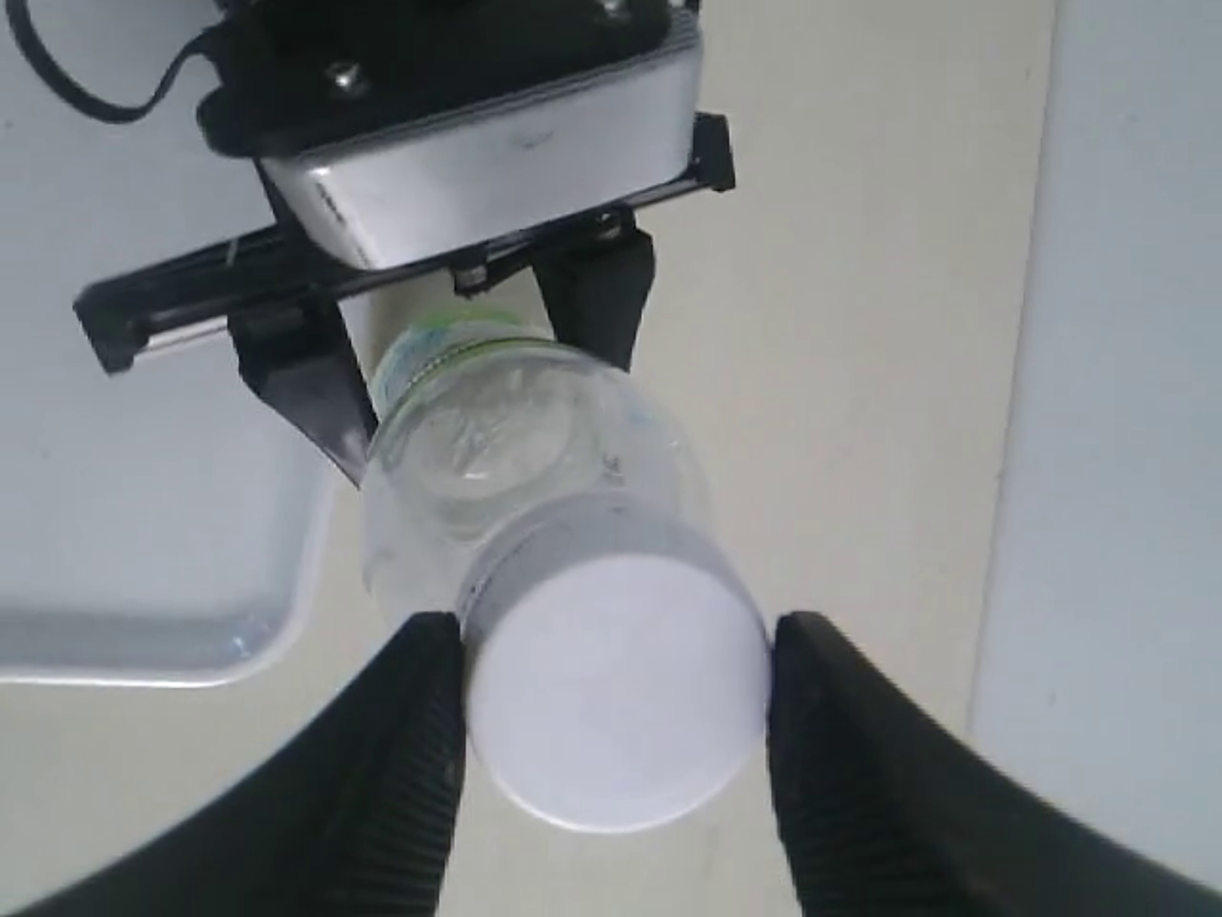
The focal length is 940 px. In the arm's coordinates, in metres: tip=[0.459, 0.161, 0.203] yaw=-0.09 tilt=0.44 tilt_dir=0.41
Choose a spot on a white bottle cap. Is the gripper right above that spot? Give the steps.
White bottle cap: at (611, 698)
Going straight down, the gripper lands at: (355, 422)
Gap right in the image ≈ -0.010 m, after correcting for the viewing angle (in raw pixels, the point is right of the landing spot)
Gap up in the image ≈ 0.009 m, after correcting for the viewing angle (in raw pixels, the point is below the landing spot)
Image right, in the arm's axes = (cos(yaw), sin(yaw)) = (cos(-0.09), sin(-0.09)) = (0.996, -0.090)
Image up, in the arm's axes = (-sin(yaw), cos(yaw)) = (0.090, 0.996)
Move = gap right × image right + gap up × image up = -0.010 × (0.996, -0.090) + 0.009 × (0.090, 0.996) = (-0.009, 0.010) m
New position = tip + move = (0.459, 0.161) + (-0.009, 0.010) = (0.450, 0.171) m
Length of the move = √((-0.009)² + 0.010²) = 0.013 m
Lined up (within 0.02 m)? 0.013 < 0.02, so yes
